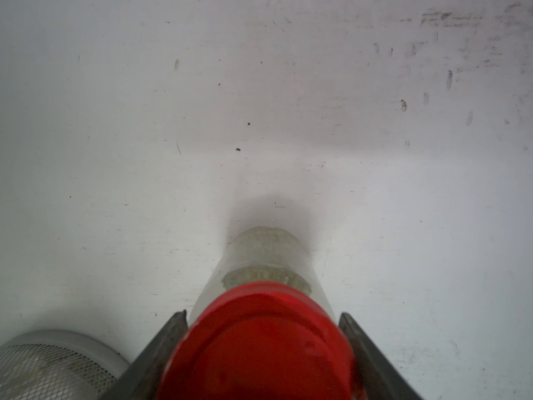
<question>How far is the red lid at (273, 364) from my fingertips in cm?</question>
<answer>2.9 centimeters.</answer>
